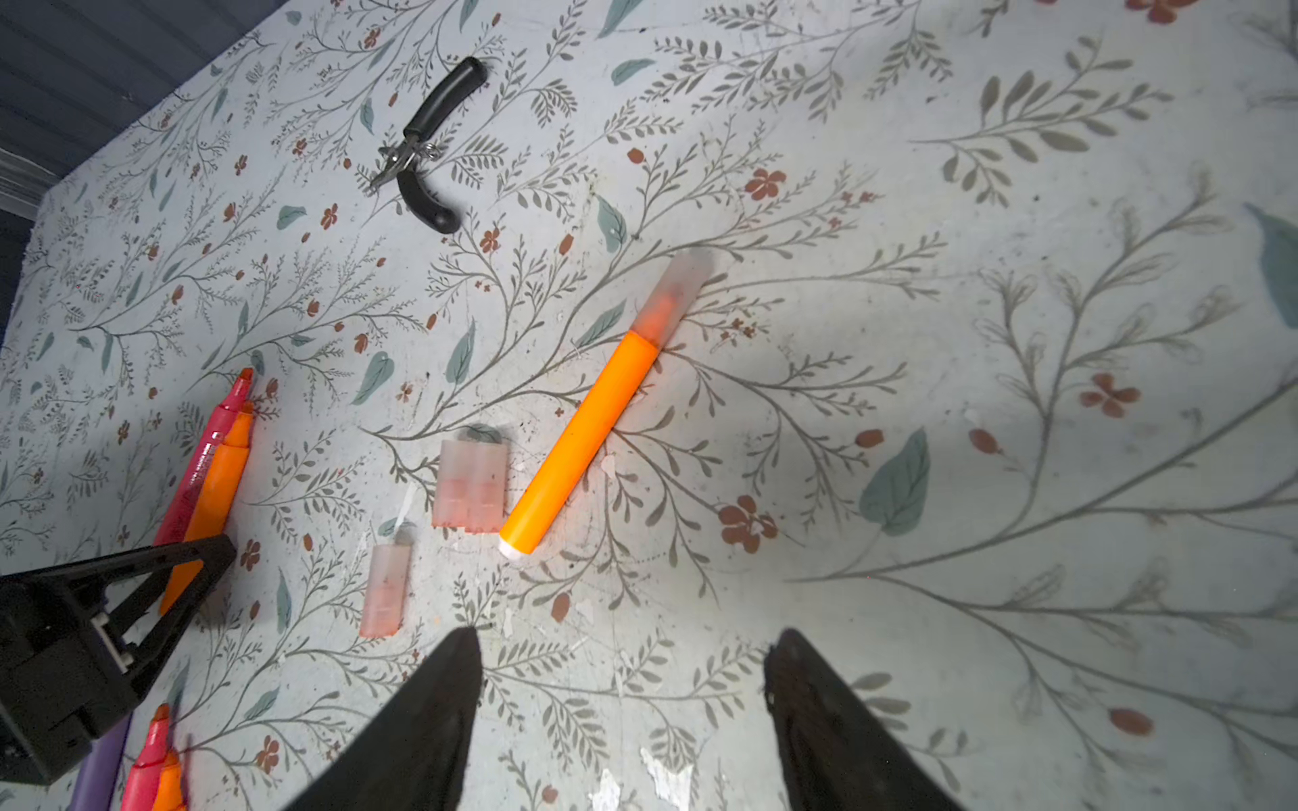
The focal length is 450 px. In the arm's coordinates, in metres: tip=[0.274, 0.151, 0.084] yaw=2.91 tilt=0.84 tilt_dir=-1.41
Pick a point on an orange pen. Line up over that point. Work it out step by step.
Orange pen: at (682, 280)
Spot straight below the gripper: (704, 608)
Error right in the picture ≈ 0.001 m
Error up in the picture ≈ 0.114 m
Picture right, in the arm's axes = (cos(yaw), sin(yaw)) = (cos(2.91), sin(2.91)) = (-0.973, 0.230)
Picture up, in the arm's axes = (-sin(yaw), cos(yaw)) = (-0.230, -0.973)
Move = error right × picture right + error up × picture up = 0.001 × (-0.973, 0.230) + 0.114 × (-0.230, -0.973) = (-0.027, -0.111) m
Goal = tip + move = (0.274, 0.151) + (-0.027, -0.111) = (0.247, 0.040) m
Distance to move = √((-0.027)² + (-0.111)²) = 0.114 m
Lined up already (within 0.02 m)? 0.114 ≥ 0.02, so no
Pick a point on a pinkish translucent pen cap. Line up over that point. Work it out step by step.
Pinkish translucent pen cap: at (470, 471)
Spot straight below the gripper: (704, 608)
Error right in the picture ≈ -0.097 m
Error up in the picture ≈ 0.049 m
Picture right, in the arm's axes = (cos(yaw), sin(yaw)) = (cos(2.91), sin(2.91)) = (-0.973, 0.230)
Picture up, in the arm's axes = (-sin(yaw), cos(yaw)) = (-0.230, -0.973)
Move = error right × picture right + error up × picture up = -0.097 × (-0.973, 0.230) + 0.049 × (-0.230, -0.973) = (0.083, -0.070) m
Goal = tip + move = (0.274, 0.151) + (0.083, -0.070) = (0.357, 0.081) m
Distance to move = √(0.083² + (-0.070)²) = 0.109 m
Lined up already (within 0.02 m)? 0.109 ≥ 0.02, so no
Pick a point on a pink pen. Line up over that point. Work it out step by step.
Pink pen: at (178, 516)
Spot straight below the gripper: (704, 608)
Error right in the picture ≈ -0.314 m
Error up in the picture ≈ 0.036 m
Picture right, in the arm's axes = (cos(yaw), sin(yaw)) = (cos(2.91), sin(2.91)) = (-0.973, 0.230)
Picture up, in the arm's axes = (-sin(yaw), cos(yaw)) = (-0.230, -0.973)
Move = error right × picture right + error up × picture up = -0.314 × (-0.973, 0.230) + 0.036 × (-0.230, -0.973) = (0.297, -0.107) m
Goal = tip + move = (0.274, 0.151) + (0.297, -0.107) = (0.571, 0.044) m
Distance to move = √(0.297² + (-0.107)²) = 0.316 m
Lined up already (within 0.02 m)? 0.316 ≥ 0.02, so no
